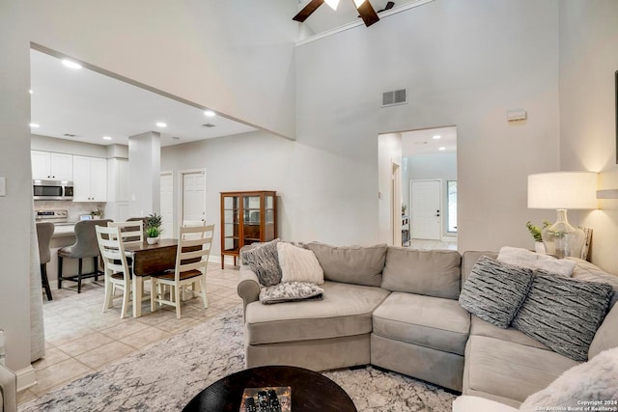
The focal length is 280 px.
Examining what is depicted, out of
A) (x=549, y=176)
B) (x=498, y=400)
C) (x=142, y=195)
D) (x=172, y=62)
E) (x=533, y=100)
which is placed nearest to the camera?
(x=498, y=400)

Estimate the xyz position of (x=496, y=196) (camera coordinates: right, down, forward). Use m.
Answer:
(2.31, -0.12, 3.50)

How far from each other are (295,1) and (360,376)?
572 cm

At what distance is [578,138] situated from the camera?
266 centimetres

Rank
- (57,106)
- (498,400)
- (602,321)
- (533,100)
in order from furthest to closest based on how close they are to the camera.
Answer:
(57,106) → (533,100) → (602,321) → (498,400)

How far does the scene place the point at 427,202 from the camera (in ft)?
29.5

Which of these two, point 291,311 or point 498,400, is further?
point 291,311

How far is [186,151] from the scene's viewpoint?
6.50 m

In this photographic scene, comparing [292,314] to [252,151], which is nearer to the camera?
[292,314]

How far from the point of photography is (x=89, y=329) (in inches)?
110

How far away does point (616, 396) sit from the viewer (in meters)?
0.68

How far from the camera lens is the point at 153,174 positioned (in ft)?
17.2

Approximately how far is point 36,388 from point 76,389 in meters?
0.29

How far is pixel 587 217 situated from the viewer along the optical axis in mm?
2504

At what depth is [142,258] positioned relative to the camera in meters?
3.08

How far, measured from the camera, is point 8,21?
1.78 meters

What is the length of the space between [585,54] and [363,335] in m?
3.00

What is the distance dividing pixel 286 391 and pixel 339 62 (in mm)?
4517

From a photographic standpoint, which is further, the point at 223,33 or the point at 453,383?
the point at 223,33

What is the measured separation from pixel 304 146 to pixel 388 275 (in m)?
2.92

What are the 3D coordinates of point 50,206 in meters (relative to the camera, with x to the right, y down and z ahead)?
(-5.41, 0.02, 5.96)

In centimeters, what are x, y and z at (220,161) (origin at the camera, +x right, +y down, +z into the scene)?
(-185, -93, 596)

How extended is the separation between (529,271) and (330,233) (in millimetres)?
3014
